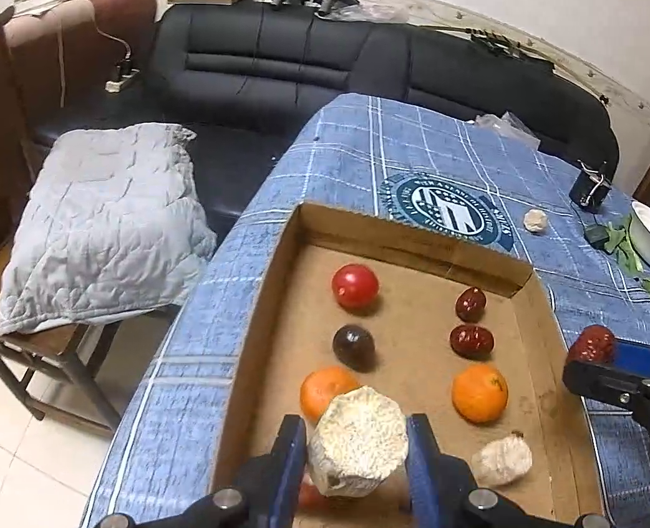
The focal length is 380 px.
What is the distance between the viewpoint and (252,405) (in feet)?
0.614

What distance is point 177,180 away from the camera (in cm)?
66.7

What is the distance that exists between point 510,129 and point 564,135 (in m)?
0.458

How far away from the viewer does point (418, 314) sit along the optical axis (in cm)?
26.4

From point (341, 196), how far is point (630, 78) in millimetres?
1623

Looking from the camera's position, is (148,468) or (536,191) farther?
(536,191)

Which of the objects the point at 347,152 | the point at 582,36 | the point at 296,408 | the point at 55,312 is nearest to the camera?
the point at 296,408

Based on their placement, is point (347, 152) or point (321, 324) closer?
point (321, 324)

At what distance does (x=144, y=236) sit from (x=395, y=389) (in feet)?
1.605

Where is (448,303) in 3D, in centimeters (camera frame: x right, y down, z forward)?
(9.3, 2.9, 27.8)

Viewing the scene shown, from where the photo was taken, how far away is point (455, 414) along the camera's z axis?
208 mm

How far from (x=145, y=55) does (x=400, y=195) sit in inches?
54.01

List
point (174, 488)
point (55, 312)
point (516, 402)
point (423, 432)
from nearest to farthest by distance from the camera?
point (423, 432)
point (174, 488)
point (516, 402)
point (55, 312)

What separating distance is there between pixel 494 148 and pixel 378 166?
0.274m

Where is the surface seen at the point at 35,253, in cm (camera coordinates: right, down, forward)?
(-44.9, -3.8, 47.4)

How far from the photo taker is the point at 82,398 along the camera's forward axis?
0.813 m

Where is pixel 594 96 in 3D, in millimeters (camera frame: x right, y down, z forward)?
(1015, -712, 1124)

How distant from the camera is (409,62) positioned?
114.5 centimetres

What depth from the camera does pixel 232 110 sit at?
1.226 m

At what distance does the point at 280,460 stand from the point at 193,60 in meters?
1.469

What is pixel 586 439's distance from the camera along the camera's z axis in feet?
0.566

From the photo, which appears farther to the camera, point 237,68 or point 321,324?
point 237,68

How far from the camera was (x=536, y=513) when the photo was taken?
164 mm
